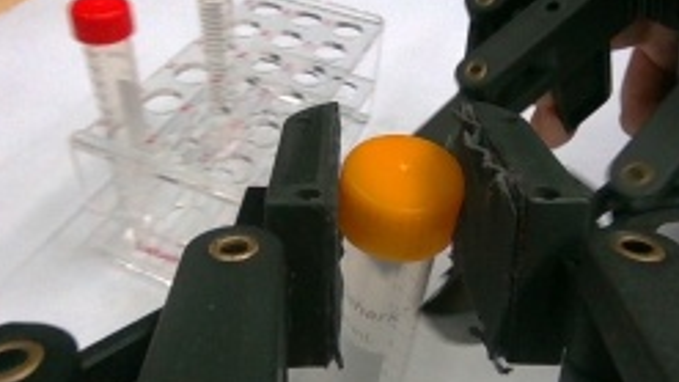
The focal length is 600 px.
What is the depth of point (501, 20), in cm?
15.7
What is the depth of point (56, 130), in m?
0.342
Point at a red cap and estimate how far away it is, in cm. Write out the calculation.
Position in the image: (103, 15)
Opposite edges: (72, 17), (130, 17)
Apparent size = 130 − 72 = 58 px
True size ≈ 1.9 cm
Depth = focal length × true size ÷ apparent size = 600 × 1.9 ÷ 58 = 19.7 cm
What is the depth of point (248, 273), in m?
0.065
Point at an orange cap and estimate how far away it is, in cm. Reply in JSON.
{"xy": [402, 182], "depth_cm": 8.9}
